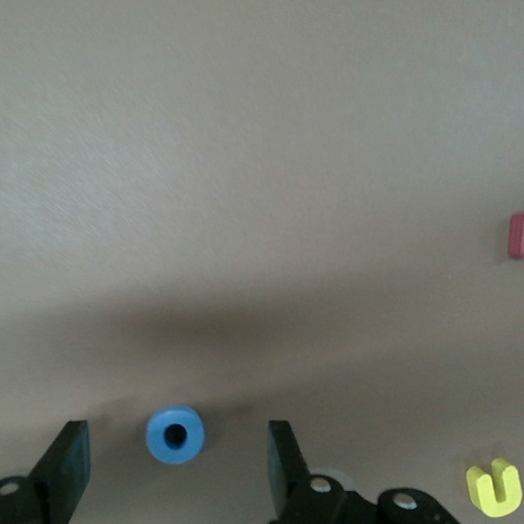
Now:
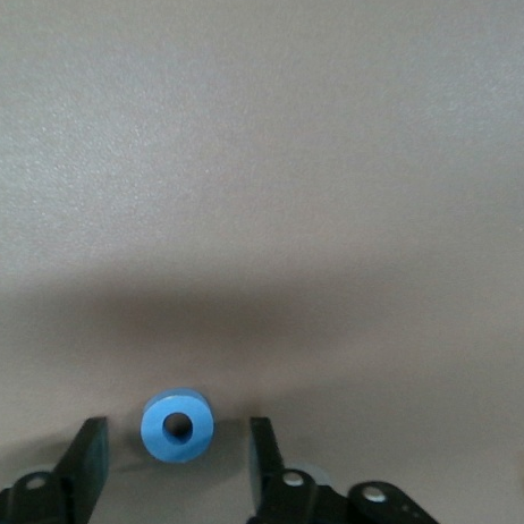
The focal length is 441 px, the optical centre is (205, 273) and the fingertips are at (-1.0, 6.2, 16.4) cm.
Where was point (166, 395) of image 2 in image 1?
[166, 409]
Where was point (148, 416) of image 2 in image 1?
[151, 426]
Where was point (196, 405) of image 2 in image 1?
[190, 417]
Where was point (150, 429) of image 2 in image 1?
[153, 436]
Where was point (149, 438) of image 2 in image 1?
[151, 443]
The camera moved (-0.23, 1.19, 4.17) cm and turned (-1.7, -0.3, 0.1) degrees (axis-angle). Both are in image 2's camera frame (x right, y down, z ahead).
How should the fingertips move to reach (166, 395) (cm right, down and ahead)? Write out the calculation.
Match in image 1: (166, 409)
Lens distortion: small
With the camera's turn undone = (166, 409) rotated by (1.7, 0.3, -0.1) degrees = (169, 395)
Shift in x = 169 - 166 = 3 px, too small to triangulate
Estimated depth ~ 15.4 cm
Right of the camera = (x - centre x) * depth / focal length = (166 - 205) * 15.4 / 441 = -1.4 cm
Down from the camera = (y - centre y) * depth / focal length = (395 - 273) * 15.4 / 441 = 4.3 cm
From the fingertips = (right, down, depth) - fingertips = (-1.4, 4.3, 15.4) - (-1.0, 6.2, 16.4) = (-0.4, -1.9, -1.0) cm
Between the fingers? no
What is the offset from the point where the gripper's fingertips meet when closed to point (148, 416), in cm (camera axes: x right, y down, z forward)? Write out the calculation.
Match in image 1: (151, 426)
Lens distortion: small
With the camera's turn undone = (151, 426) rotated by (1.7, 0.3, -0.1) degrees = (154, 411)
Shift in x = 154 - 148 = 6 px, too small to triangulate
Estimated depth ~ 15.0 cm
Right of the camera = (x - centre x) * depth / focal length = (148 - 205) * 15.0 / 441 = -1.9 cm
Down from the camera = (y - centre y) * depth / focal length = (416 - 273) * 15.0 / 441 = 4.9 cm
From the fingertips = (right, down, depth) - fingertips = (-1.9, 4.9, 15.0) - (-1.0, 6.2, 16.4) = (-0.9, -1.3, -1.4) cm
Between the fingers? maybe
